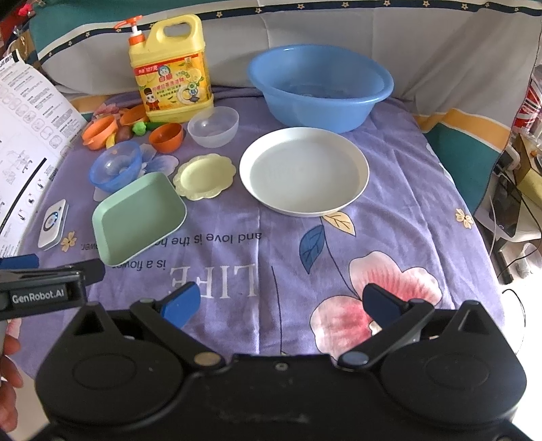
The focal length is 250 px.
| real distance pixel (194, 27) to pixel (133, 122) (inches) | 9.8 |
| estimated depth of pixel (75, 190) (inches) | 14.6 |
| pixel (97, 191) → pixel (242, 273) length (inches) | 12.7 |
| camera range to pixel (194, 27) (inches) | 12.7 |
